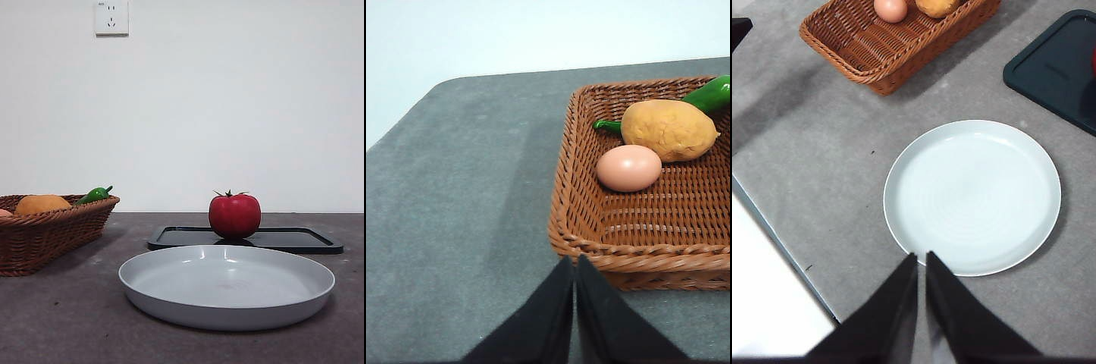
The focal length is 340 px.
In three-dimensional space, how far apart are the green chili pepper located at 719,92 and the pinkish egg located at 629,167?
14.6 cm
In three-dimensional space, how far apart are pixel 624,329 and pixel 501,179?
31.8 cm
In three-dimensional space, how far apart are pixel 444,129 and pixel 410,129?
5.3 cm
In three-dimensional space, how far apart are pixel 640,310 and pixel 481,215?
17.3 cm
What's the depth to the pinkish egg located at 629,167?
29.7 cm
Tell me whether pixel 640,310 is closer to the camera than the green chili pepper located at 719,92. Return a boolean.
True
